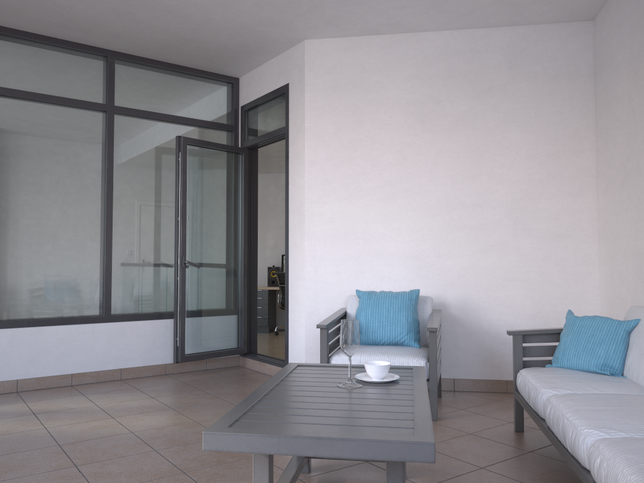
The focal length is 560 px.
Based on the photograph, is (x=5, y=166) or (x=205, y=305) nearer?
(x=5, y=166)

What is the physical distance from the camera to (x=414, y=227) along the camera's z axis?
4507 mm

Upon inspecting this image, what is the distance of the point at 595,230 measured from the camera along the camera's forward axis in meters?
4.29

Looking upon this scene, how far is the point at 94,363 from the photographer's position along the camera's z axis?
4.73 metres

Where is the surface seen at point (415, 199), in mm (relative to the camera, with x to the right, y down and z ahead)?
(756, -344, 4514)

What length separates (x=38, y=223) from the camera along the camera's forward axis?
457cm

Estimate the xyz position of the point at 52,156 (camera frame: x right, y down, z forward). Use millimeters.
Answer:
(-2246, -710, 4648)

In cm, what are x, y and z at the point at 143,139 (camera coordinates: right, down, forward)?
(-164, -93, 510)

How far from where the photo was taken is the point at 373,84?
15.1 ft

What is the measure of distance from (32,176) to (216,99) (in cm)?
187

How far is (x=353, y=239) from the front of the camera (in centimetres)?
458

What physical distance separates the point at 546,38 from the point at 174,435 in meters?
3.97

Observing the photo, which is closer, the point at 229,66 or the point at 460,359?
the point at 460,359

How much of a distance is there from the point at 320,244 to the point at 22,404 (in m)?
2.50

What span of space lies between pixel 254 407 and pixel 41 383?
3.19 m

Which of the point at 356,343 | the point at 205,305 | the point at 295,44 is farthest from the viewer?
the point at 205,305

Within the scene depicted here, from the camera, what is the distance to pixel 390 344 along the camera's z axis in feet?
13.1

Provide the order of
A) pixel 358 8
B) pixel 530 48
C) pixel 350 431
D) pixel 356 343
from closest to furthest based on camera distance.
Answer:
pixel 350 431 → pixel 356 343 → pixel 358 8 → pixel 530 48

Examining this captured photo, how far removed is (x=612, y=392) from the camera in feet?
8.64

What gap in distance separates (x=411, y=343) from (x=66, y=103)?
11.3 ft

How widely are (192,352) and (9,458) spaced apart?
219cm

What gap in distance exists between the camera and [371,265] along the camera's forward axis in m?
4.55

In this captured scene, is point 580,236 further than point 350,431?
Yes
